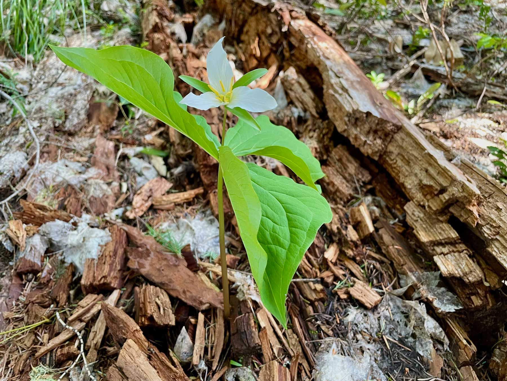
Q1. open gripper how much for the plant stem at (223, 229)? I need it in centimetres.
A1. 0.4

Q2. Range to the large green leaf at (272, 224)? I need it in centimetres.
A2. 26.3

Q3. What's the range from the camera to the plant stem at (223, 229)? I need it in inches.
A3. 12.3

